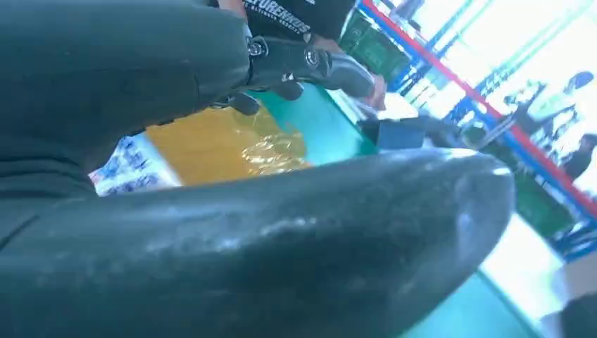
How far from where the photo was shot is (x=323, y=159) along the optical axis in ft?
1.473

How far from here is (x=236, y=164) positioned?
1.016 feet

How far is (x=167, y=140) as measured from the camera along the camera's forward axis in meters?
0.272

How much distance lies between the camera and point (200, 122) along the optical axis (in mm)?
317
